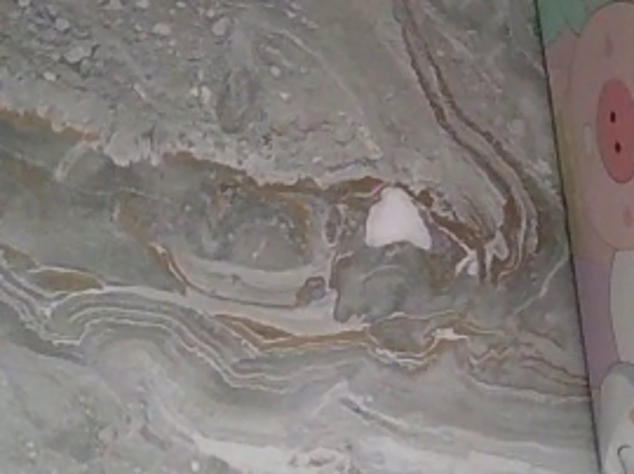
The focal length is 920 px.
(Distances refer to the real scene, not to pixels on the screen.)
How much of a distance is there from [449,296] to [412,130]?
50mm

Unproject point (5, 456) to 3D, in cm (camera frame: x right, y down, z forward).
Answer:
(-7.3, 5.2, 22.0)

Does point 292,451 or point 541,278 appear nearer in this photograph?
point 292,451

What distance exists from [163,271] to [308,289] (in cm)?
4.1

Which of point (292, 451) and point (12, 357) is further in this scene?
point (292, 451)

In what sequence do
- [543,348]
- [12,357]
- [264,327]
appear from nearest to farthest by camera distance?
1. [12,357]
2. [264,327]
3. [543,348]

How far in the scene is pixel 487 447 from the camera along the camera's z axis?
275mm

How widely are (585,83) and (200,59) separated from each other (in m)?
0.11

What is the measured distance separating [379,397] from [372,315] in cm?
2.4

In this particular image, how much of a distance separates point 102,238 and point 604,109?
0.469ft

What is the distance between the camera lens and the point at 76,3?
0.24m

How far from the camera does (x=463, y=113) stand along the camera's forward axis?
0.926 feet

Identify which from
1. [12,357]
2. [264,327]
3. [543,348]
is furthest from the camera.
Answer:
[543,348]

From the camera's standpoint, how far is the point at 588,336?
28.3 centimetres

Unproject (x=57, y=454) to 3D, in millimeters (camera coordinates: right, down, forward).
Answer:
(-63, 53, 224)

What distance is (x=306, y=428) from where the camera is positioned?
0.825ft

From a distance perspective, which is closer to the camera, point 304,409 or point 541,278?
point 304,409

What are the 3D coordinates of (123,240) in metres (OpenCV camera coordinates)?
(-0.048, 0.001, 0.236)

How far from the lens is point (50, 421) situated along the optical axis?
225 millimetres

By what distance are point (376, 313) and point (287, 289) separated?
2.8 centimetres

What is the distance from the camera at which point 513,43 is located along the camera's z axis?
0.960ft

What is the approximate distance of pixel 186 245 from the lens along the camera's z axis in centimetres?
24.3

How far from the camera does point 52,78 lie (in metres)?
0.23
